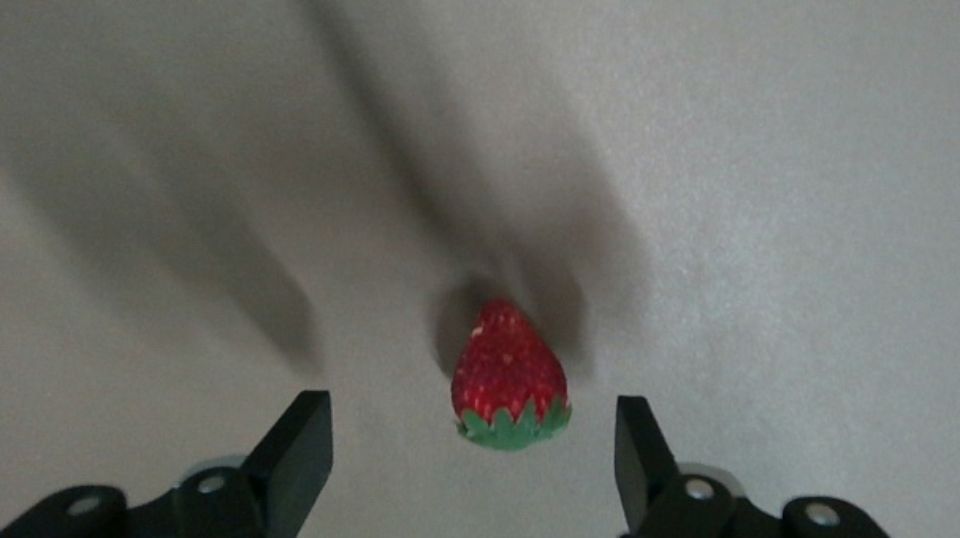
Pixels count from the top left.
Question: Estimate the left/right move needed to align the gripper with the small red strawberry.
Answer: 0.4 inches to the right

